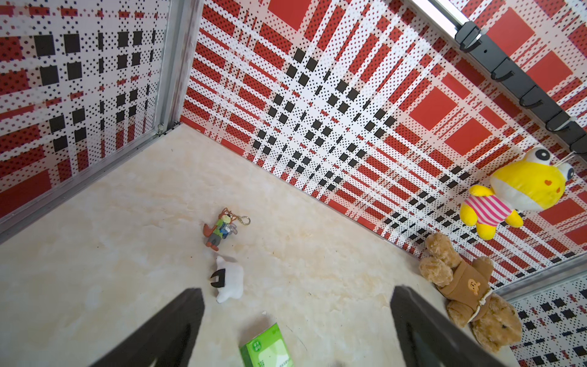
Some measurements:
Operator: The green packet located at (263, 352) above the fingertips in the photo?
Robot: No
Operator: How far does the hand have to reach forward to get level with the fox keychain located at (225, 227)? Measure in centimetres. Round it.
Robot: 23 centimeters
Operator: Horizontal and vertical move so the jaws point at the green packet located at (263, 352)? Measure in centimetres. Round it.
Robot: Left: 4 centimeters and down: 22 centimeters
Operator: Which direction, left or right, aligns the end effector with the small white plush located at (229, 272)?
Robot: Left
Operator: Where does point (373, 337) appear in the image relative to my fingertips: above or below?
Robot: Below
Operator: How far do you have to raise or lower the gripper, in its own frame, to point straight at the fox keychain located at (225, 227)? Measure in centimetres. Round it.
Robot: Down: 15 centimeters
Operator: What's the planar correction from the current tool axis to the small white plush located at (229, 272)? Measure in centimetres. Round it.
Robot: Left: 10 centimeters and down: 17 centimeters
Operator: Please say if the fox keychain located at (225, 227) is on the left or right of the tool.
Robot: Left
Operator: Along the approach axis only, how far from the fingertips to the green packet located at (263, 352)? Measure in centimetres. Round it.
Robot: 8 centimeters
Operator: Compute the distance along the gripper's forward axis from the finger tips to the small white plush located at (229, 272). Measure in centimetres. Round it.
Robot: 16 centimeters
